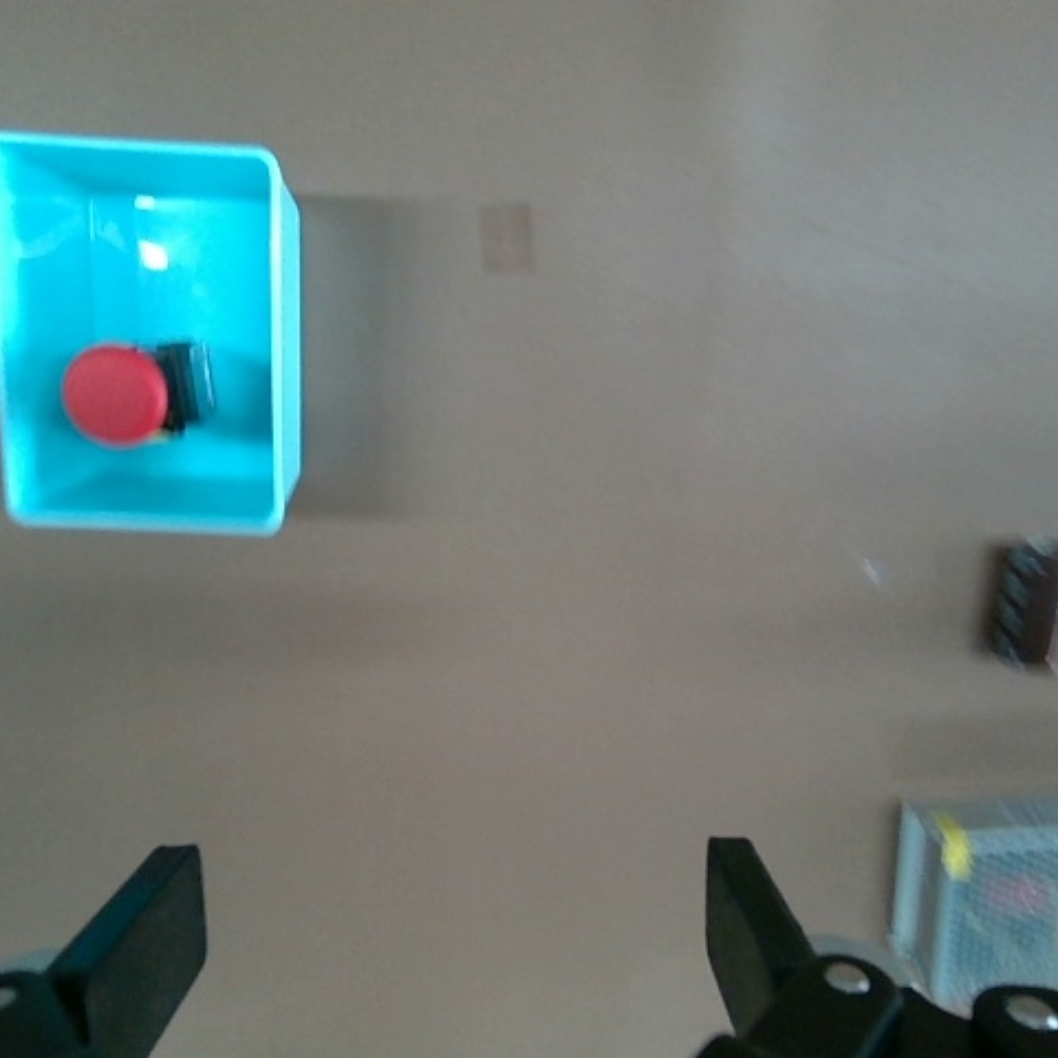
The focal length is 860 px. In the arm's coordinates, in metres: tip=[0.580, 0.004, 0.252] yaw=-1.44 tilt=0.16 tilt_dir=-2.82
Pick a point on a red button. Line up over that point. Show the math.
Red button: pixel (113, 386)
Spot straight below the gripper: (475, 534)
Offset right in the picture ≈ -0.134 m
Offset up in the picture ≈ 0.080 m
Picture right, in the arm's axes = (cos(yaw), sin(yaw)) = (cos(-1.44), sin(-1.44)) = (0.130, -0.991)
Picture up, in the arm's axes = (-sin(yaw), cos(yaw)) = (0.991, 0.130)
Move = offset right × picture right + offset up × picture up = -0.134 × (0.130, -0.991) + 0.080 × (0.991, 0.130) = (0.062, 0.143) m
Goal = tip + move = (0.580, 0.004) + (0.062, 0.143) = (0.642, 0.147) m
Length of the move = √(0.062² + 0.143²) = 0.156 m
Already lined up (within 0.02 m)? 0.156 ≥ 0.02, so no
